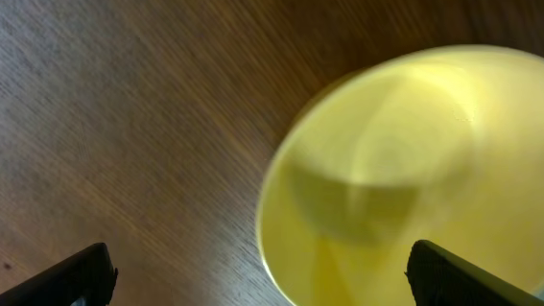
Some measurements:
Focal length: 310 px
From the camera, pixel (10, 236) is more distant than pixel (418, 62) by 3.8 centimeters.
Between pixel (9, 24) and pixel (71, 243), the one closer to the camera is pixel (9, 24).
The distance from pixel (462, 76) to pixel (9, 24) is 19.1 centimeters.
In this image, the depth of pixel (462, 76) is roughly 13.1 centimeters.
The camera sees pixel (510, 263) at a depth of 13.5 centimeters.
